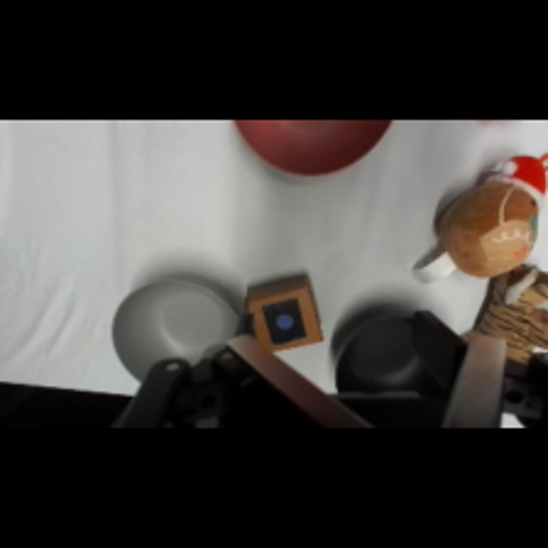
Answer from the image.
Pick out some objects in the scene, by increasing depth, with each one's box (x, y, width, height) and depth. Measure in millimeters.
brown plush toy: [416, 154, 132, 127]; 309 mm
red bowl: [235, 120, 156, 56]; 348 mm
brown plush toy: [475, 267, 73, 98]; 384 mm
brown cardboard box: [247, 276, 76, 76]; 387 mm
gray bowl: [113, 281, 127, 101]; 432 mm

